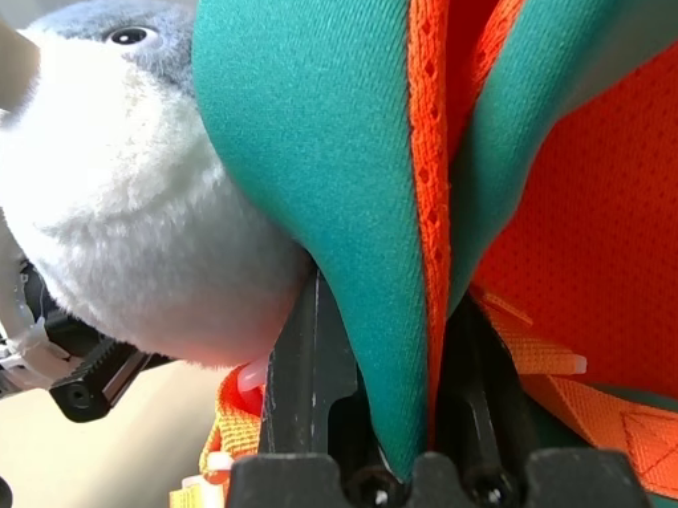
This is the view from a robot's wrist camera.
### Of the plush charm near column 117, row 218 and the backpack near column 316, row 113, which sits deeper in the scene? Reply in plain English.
Of the plush charm near column 117, row 218 and the backpack near column 316, row 113, the one sitting further away is the plush charm.

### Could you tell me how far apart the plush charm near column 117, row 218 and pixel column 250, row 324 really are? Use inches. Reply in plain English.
The plush charm near column 117, row 218 and pixel column 250, row 324 are 1.4 inches apart.

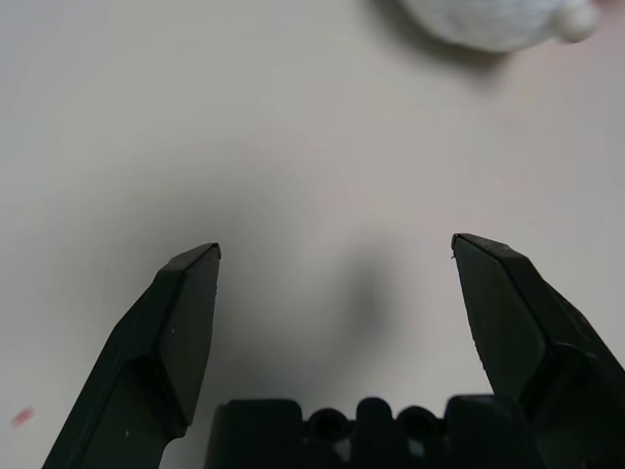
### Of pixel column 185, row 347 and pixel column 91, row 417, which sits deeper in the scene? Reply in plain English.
Of pixel column 185, row 347 and pixel column 91, row 417, the one sitting further away is pixel column 185, row 347.

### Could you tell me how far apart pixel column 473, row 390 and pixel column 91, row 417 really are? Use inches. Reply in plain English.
Pixel column 473, row 390 and pixel column 91, row 417 are 6.7 inches apart.

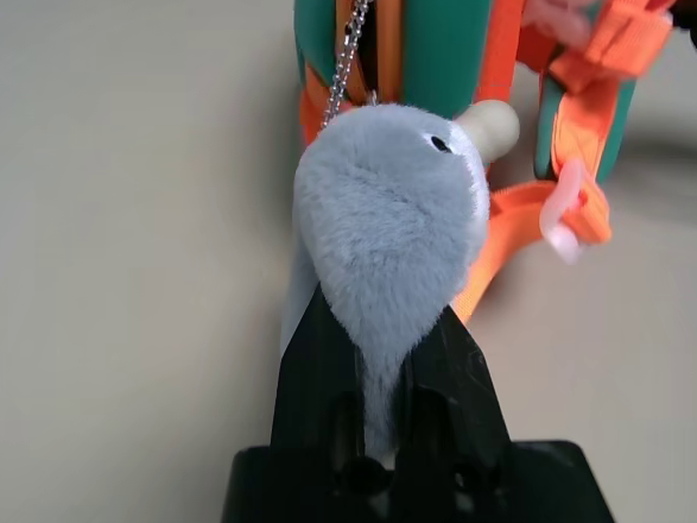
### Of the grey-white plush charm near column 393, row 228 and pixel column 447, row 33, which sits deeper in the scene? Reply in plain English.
Of the grey-white plush charm near column 393, row 228 and pixel column 447, row 33, the one sitting further away is pixel column 447, row 33.

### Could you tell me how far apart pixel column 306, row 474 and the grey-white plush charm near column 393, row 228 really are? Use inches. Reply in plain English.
Pixel column 306, row 474 and the grey-white plush charm near column 393, row 228 are 2.1 inches apart.

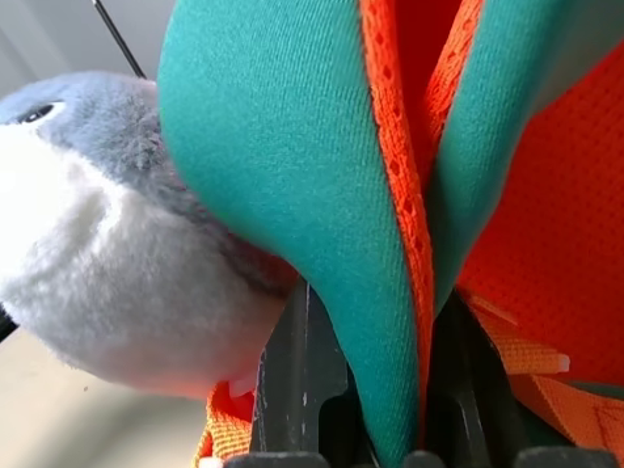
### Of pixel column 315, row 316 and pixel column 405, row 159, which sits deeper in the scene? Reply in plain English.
Of pixel column 315, row 316 and pixel column 405, row 159, the one sitting further away is pixel column 315, row 316.

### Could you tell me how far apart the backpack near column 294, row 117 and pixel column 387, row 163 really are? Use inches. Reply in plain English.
The backpack near column 294, row 117 and pixel column 387, row 163 are 0.6 inches apart.

